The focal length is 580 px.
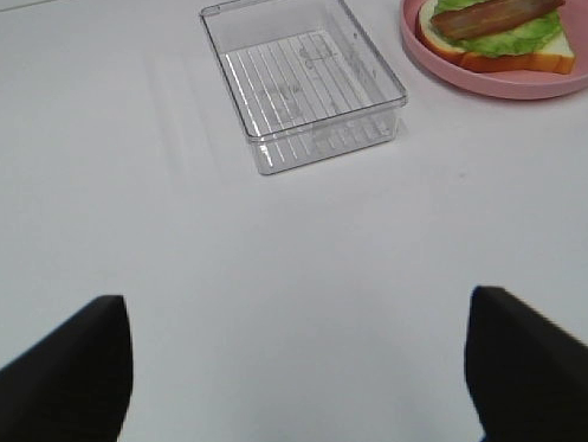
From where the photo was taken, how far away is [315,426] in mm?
357

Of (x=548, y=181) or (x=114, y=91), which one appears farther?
(x=114, y=91)

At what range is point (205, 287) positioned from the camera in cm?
41.7

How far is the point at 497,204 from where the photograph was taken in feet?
1.466

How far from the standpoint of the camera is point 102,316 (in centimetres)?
10.6

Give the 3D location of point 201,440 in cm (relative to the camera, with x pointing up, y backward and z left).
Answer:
(-12.8, -35.6, 5.4)

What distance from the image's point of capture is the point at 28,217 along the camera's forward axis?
464 millimetres

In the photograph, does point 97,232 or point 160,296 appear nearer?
point 160,296

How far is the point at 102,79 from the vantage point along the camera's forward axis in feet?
1.846

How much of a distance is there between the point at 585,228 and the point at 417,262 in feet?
0.416

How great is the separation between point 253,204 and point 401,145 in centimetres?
13.6

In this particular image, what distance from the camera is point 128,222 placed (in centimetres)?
45.7

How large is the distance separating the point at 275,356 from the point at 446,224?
0.528 ft

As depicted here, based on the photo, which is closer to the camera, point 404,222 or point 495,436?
point 495,436

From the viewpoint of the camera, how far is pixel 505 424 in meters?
0.106

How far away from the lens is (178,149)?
1.641ft

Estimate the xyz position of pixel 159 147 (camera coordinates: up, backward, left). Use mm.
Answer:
(64, -503, 117)

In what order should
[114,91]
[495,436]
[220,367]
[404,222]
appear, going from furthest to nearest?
[114,91]
[404,222]
[220,367]
[495,436]

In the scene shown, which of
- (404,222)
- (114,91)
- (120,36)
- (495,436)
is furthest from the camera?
(120,36)

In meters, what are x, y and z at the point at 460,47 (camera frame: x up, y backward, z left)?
(0.157, -0.524, -0.152)

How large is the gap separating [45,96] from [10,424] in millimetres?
537

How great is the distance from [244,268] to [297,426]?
0.381ft

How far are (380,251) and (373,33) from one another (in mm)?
265
